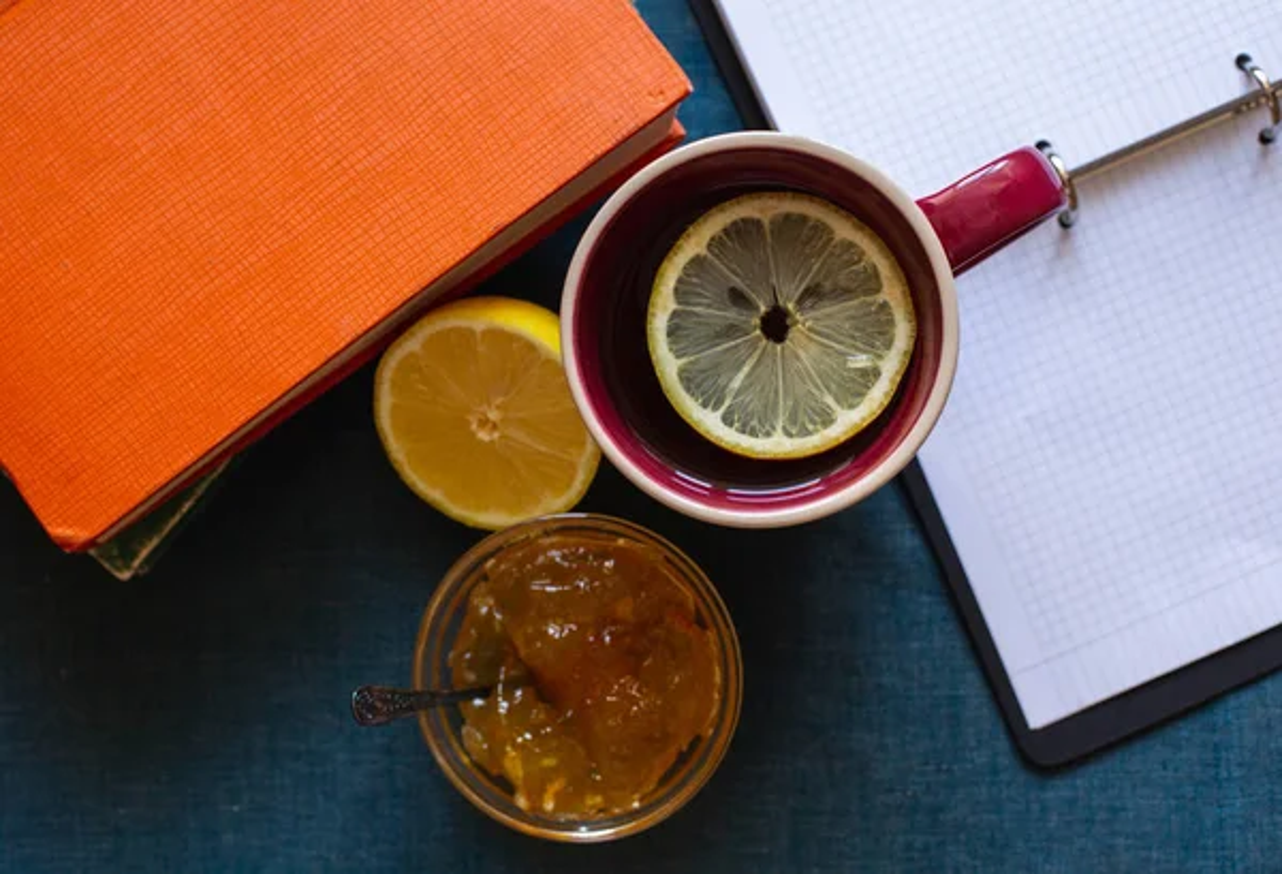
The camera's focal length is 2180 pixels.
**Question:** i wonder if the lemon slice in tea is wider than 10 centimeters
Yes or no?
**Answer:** no

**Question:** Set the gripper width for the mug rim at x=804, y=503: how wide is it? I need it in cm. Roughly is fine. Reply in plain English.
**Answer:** The mug rim at x=804, y=503 is approximately 9 centimeters in width.

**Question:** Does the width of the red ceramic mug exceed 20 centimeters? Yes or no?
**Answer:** no

